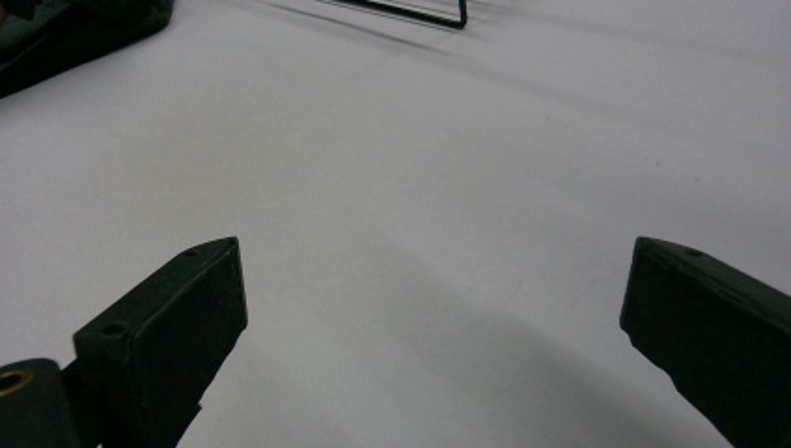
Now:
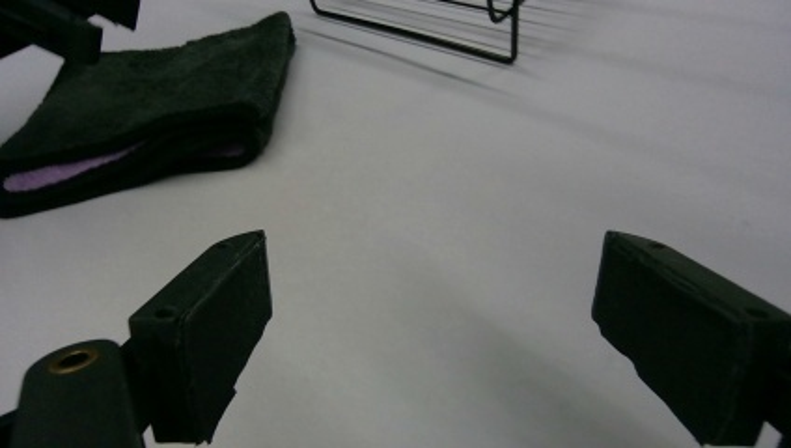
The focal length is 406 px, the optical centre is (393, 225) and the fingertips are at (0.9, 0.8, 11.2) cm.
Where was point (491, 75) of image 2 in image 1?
[442, 39]
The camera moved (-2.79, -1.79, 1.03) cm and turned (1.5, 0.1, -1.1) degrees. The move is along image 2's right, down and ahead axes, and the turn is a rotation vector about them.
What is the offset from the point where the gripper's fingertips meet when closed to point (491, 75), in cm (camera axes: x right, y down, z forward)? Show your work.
Match in image 1: (442, 39)
Lens distortion: small
With the camera's turn undone = (442, 39) rotated by (-1.5, -0.1, 1.1) degrees = (444, 53)
Disparity in x = 444 - 491 = -47 px
Pixels from centre = 444 - 393 = 51 px
Depth = (focal length * move right - pixels from centre * move ahead) / disparity = (406 * (-2.79) - 51 * 1.03) / (-47) = (-1132.74 - 52.53) / (-47) = -1185.27 / (-47) = 25.2 cm
Right of the camera = (x - centre x) * depth / focal length = (491 - 393) * 25.2 / 406 = 6.1 cm
Down from the camera = (y - centre y) * depth / focal length = (75 - 225) * 25.2 / 406 = -9.3 cm
Offset = (right, down, depth) - fingertips = (6.1, -9.3, 25.2) - (0.9, 0.8, 11.2) = (5.2, -10.1, 14.0) cm
If I closed now, would that point be between the fingertips? no
